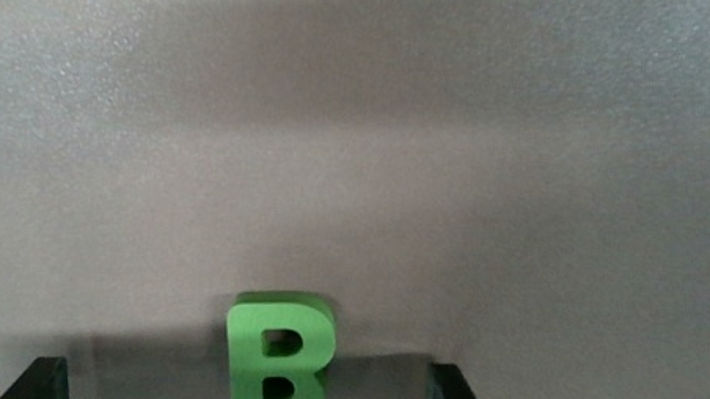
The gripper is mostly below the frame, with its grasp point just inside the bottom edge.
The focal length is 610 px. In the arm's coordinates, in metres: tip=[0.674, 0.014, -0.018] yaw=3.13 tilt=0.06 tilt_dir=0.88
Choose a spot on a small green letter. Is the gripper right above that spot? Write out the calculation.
Small green letter: pixel (283, 332)
Where the gripper would land: (248, 392)
Error right in the picture ~ 0.011 m
Error up in the picture ~ 0.023 m
Picture right, in the arm's axes = (cos(yaw), sin(yaw)) = (cos(3.13), sin(3.13)) = (-1.000, 0.012)
Picture up, in the arm's axes = (-sin(yaw), cos(yaw)) = (-0.012, -1.000)
Move = error right * picture right + error up * picture up = 0.011 * (-1.000, 0.012) + 0.023 * (-0.012, -1.000) = (-0.011, -0.023) m
Target = tip + move = (0.674, 0.014) + (-0.011, -0.023) = (0.663, -0.009) m
Distance to move = sqrt((-0.011)**2 + (-0.023)**2) = 0.025 m
Lined up (within 0.02 m)? 0.025 >= 0.02, so no
